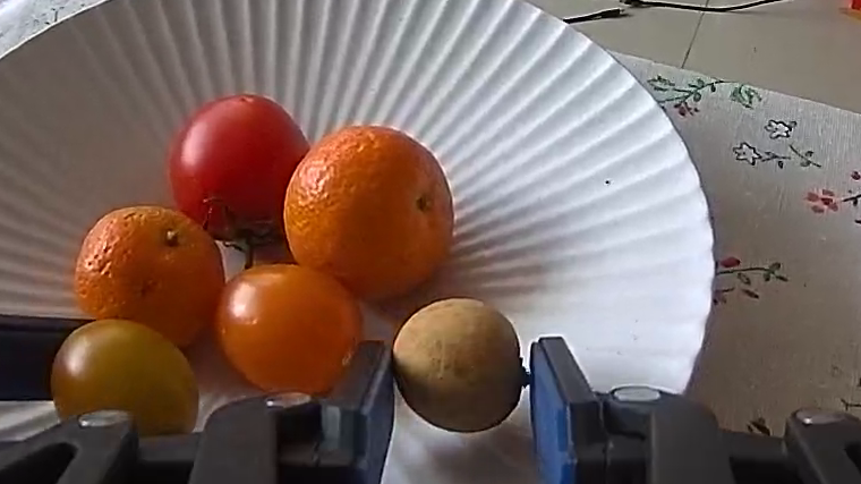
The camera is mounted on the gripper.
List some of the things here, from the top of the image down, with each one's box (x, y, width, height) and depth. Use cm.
- red tomato: [169, 95, 139, 145]; 20.8 cm
- orange cherry tomato: [215, 264, 148, 130]; 17.7 cm

